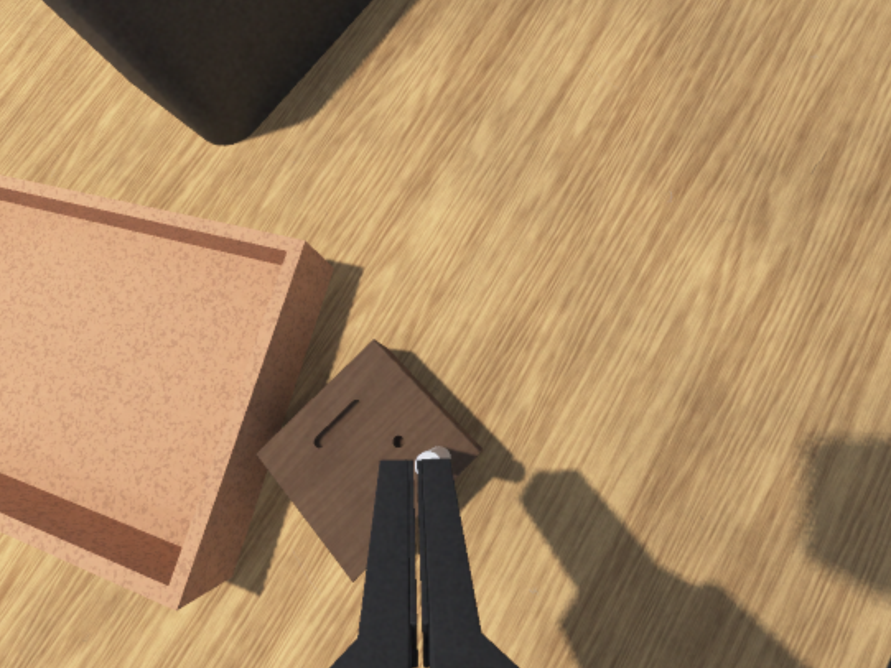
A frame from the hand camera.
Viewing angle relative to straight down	12 degrees
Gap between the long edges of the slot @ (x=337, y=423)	0.005 m
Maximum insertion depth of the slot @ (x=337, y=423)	0.004 m
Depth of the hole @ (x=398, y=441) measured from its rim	0.005 m
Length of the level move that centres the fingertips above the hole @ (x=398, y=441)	0.018 m
